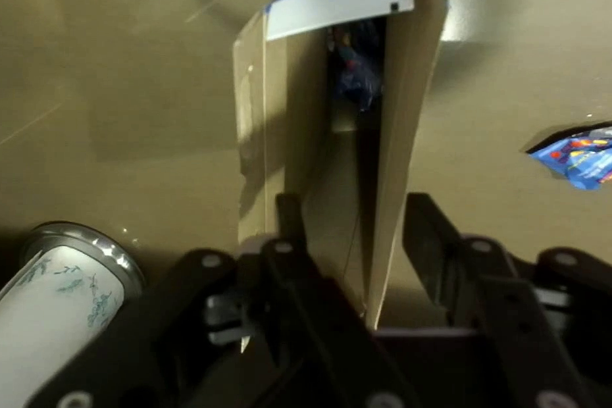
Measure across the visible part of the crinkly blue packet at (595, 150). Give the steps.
Physical size ≈ 4.6 cm
Opposite edges: (585, 130), (609, 179)
Apparent size = √((609 - 585)² + (179 - 130)²) = 55 px
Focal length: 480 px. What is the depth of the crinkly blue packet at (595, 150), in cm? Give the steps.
Distance from the camera = focal length × physical size / apparent size = 480 × 4.6 / 55 = 40.1 cm
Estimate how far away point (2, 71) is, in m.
0.494
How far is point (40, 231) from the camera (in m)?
0.563
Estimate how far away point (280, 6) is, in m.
0.158
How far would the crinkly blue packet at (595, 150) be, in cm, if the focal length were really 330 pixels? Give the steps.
Distance from the camera = focal length × physical size / apparent size = 330 × 4.6 / 55 = 27.6 cm
